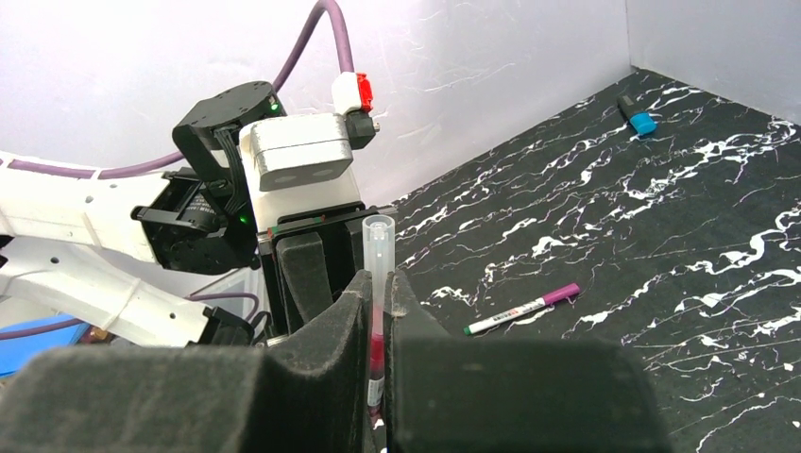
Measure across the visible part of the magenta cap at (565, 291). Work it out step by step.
Actual size ≈ 4.3 cm
Edge pixels: (544, 301), (578, 286)
Apparent size = √((578 - 544)² + (301 - 286)²) = 37 px
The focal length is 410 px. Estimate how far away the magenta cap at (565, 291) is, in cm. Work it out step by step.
Depth = focal length × actual size / apparent size = 410 × 4.3 / 37 = 47.6 cm
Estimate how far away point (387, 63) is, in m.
0.65
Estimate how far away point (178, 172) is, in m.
0.32
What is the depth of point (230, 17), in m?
0.56
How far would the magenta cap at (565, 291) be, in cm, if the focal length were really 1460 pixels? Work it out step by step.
Depth = focal length × actual size / apparent size = 1460 × 4.3 / 37 = 169.7 cm
